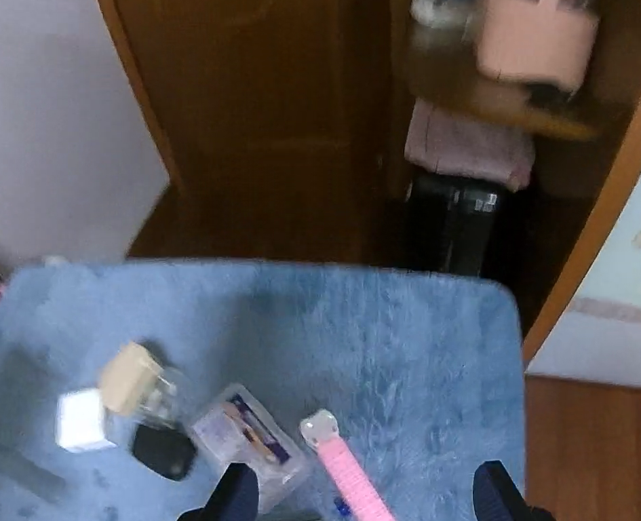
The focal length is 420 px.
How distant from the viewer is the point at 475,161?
0.813m

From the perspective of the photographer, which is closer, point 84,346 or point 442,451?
point 442,451

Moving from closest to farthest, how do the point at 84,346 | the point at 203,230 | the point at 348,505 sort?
1. the point at 348,505
2. the point at 84,346
3. the point at 203,230

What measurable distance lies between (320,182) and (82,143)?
0.815 meters

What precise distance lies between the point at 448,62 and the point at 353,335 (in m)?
0.523

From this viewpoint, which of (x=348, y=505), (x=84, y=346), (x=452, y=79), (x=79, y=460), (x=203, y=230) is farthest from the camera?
(x=203, y=230)

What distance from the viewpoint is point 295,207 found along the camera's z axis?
1.482 metres

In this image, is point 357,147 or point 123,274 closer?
point 123,274

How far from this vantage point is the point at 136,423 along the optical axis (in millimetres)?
331

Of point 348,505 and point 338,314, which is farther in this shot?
point 338,314

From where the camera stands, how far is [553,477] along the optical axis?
792 millimetres

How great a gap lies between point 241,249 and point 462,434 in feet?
3.900

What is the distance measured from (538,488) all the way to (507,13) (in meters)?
0.985

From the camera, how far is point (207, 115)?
4.374 ft

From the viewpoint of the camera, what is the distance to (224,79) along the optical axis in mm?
1212

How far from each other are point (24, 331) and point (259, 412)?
360mm

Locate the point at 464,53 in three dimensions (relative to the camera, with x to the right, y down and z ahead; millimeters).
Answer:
(237, -387, 657)

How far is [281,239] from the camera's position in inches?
55.15

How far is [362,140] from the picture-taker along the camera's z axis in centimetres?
129.4

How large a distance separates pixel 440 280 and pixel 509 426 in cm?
15.0

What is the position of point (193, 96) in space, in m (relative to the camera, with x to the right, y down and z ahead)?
(-0.422, -0.560, 1.278)

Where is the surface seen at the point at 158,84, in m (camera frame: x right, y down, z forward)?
(-0.543, -0.615, 1.250)

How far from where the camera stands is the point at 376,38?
3.309ft
